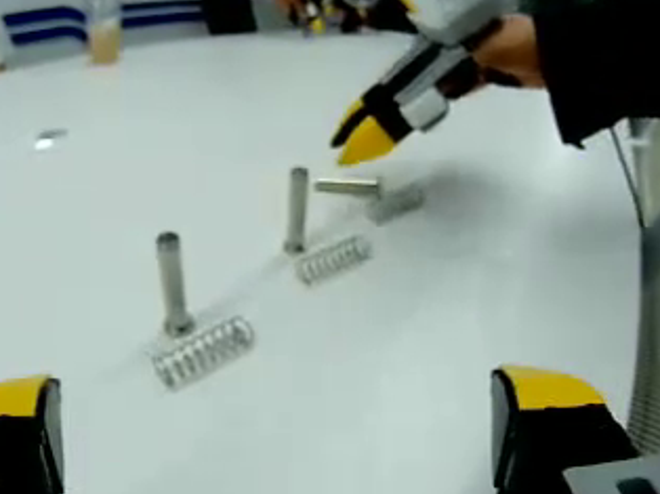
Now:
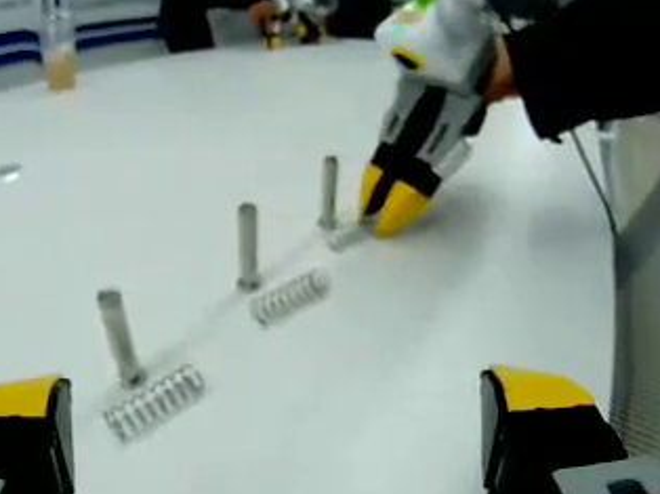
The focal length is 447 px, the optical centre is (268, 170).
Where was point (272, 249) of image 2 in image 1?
[317, 215]
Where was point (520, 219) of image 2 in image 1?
[554, 212]
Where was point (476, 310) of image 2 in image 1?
[509, 288]
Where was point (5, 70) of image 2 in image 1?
[45, 44]
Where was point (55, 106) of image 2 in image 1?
[98, 79]
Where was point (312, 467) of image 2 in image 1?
[351, 422]
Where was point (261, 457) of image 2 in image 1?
[302, 410]
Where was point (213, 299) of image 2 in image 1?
[260, 258]
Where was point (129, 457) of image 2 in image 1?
[172, 405]
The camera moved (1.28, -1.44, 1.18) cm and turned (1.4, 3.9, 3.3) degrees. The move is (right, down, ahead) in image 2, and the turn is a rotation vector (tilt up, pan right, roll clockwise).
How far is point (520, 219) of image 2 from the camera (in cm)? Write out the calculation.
Match in image 1: (554, 212)
Lens distortion: too large to triangulate
Depth ≈ 36.3 cm
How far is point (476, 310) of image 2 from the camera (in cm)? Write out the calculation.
Match in image 1: (509, 288)
Lens distortion: too large to triangulate
Depth ≈ 25.7 cm
